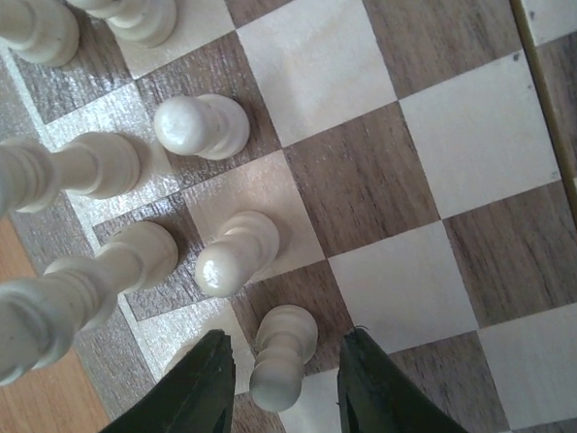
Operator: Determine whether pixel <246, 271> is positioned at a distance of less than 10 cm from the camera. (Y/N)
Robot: Y
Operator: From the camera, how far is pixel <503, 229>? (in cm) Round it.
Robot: roughly 9 cm
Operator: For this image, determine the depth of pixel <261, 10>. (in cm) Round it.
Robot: roughly 9 cm
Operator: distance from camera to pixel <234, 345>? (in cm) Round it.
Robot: roughly 11 cm
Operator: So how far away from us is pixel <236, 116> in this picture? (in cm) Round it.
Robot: roughly 9 cm
